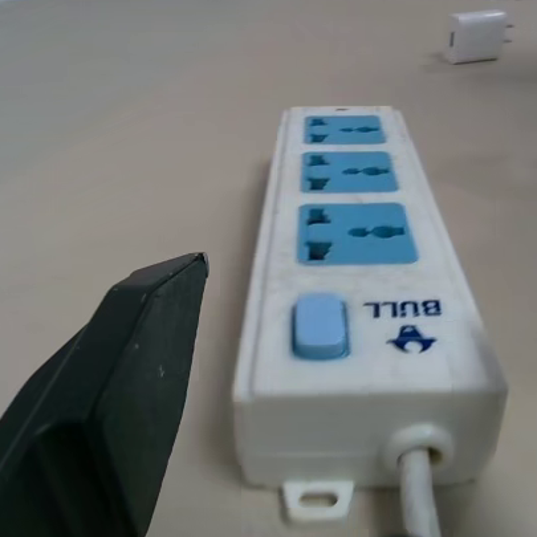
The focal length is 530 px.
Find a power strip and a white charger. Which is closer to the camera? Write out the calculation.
Power strip: pixel (369, 365), depth ≈ 11.6 cm
White charger: pixel (477, 32), depth ≈ 40.5 cm
Comparison: 11.6 < 40.5
Answer: power strip
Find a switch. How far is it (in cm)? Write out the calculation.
Location: (321, 338)
Edges: (293, 326), (346, 326)
Size in the image = 346 - 293 = 53 px
True size ≈ 1.2 cm
Distance from the camera = focal length × true size / size in the image = 530 × 1.2 / 53 = 12.0 cm
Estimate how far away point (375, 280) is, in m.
0.14
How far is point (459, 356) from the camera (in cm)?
11.8
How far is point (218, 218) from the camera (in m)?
0.23
